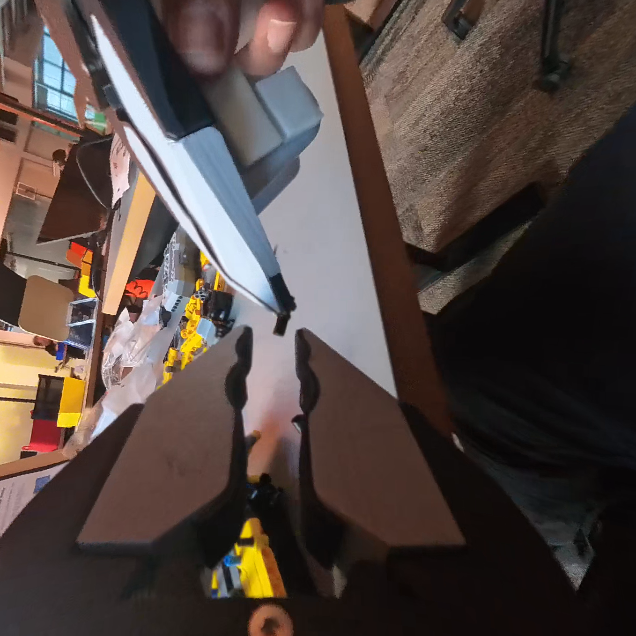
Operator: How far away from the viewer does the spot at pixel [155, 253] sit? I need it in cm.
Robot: Depth: 76.7 centimetres.
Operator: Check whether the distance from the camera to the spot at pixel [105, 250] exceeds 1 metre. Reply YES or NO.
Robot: YES
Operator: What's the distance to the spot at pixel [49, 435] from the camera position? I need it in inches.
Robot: I'd estimate 134.8 inches.
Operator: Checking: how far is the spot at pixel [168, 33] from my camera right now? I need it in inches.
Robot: About 4.8 inches.
